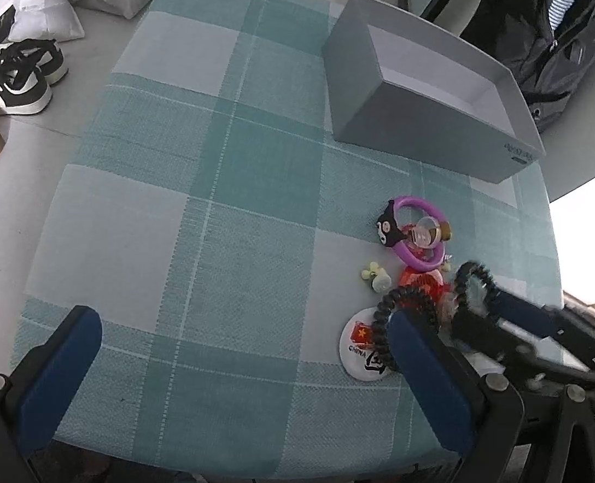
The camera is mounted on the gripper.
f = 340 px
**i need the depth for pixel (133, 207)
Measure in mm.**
Its depth is about 159 mm.

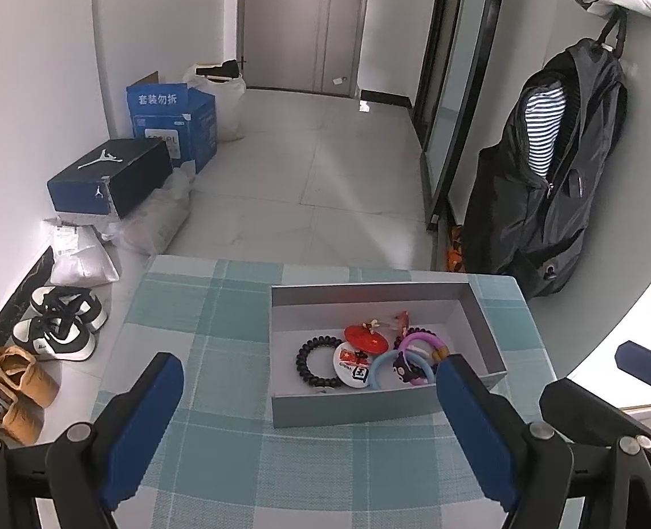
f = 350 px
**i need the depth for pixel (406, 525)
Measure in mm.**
Its depth is about 205 mm.

